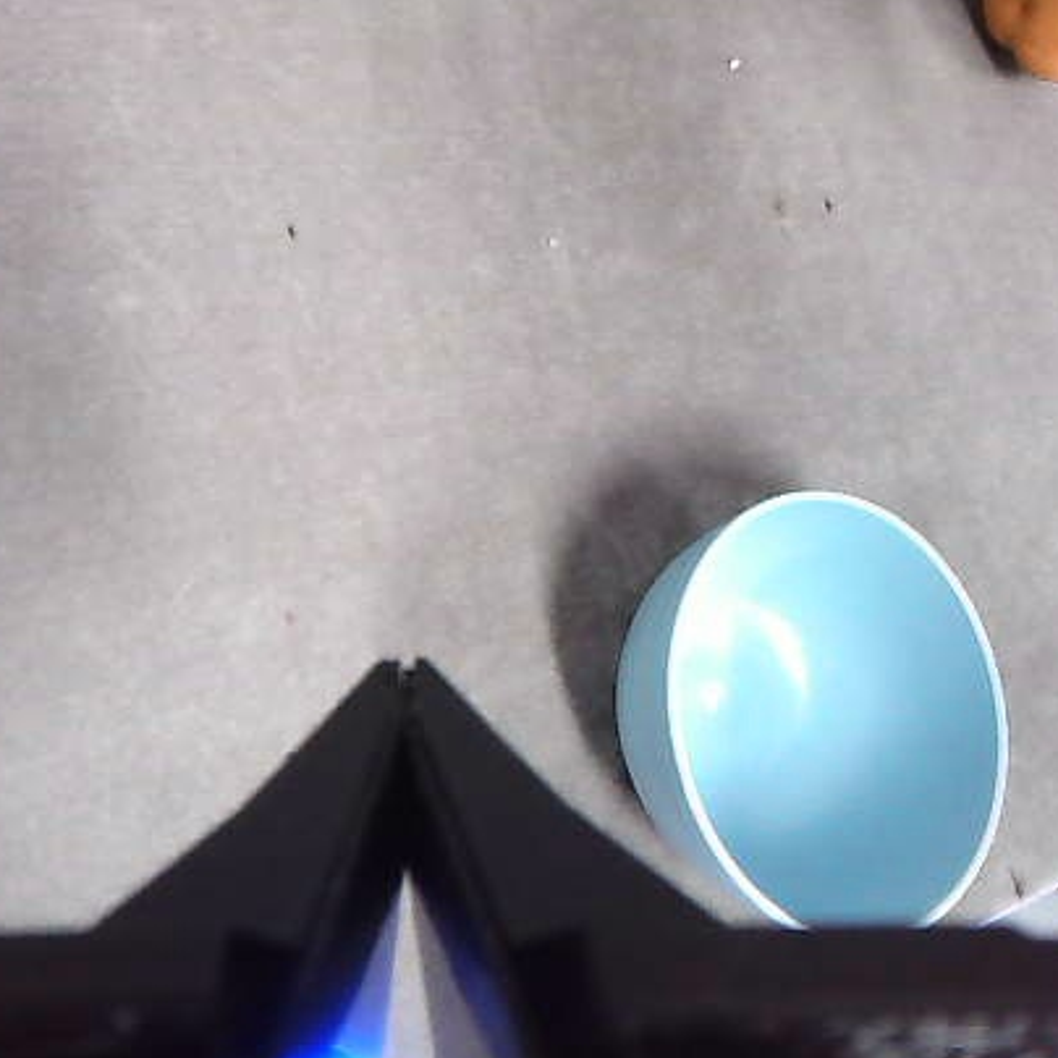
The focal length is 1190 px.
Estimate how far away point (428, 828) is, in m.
0.103
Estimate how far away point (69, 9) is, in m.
0.323
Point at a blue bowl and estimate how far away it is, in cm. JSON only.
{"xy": [810, 705], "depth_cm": 37.5}
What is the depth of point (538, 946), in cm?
6.6
